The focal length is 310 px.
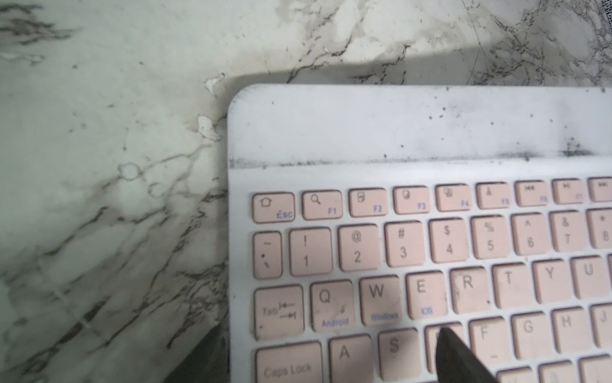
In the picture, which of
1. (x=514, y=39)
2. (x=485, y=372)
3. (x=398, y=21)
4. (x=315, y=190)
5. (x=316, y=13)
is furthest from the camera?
(x=514, y=39)

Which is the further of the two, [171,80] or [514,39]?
[514,39]

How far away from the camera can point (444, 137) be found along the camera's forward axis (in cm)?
10.5

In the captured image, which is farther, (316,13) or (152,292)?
(316,13)

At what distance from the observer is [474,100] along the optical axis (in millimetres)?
108

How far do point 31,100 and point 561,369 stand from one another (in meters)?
0.170

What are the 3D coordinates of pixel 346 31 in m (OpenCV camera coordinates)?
(0.018, -0.065, 0.127)

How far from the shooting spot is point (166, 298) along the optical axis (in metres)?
0.089

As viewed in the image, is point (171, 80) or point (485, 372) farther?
point (171, 80)

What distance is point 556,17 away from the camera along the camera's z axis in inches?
8.99

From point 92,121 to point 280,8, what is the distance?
7.3cm

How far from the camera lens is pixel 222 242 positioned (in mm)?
98

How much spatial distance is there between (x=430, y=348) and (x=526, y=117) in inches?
3.34

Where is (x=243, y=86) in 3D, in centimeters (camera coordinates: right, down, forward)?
(-2.1, -3.4, 10.5)

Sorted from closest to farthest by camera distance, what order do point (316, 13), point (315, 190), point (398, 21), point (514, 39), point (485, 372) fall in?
1. point (485, 372)
2. point (315, 190)
3. point (316, 13)
4. point (398, 21)
5. point (514, 39)

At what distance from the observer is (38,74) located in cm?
7.9

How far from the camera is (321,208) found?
9.2cm

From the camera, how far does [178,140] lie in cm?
9.4

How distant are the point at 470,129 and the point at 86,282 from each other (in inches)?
4.91

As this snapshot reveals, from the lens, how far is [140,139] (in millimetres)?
89

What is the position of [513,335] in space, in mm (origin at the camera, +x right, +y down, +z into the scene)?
(66, 43, 98)

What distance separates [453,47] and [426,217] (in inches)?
4.38

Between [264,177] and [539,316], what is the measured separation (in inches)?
3.92
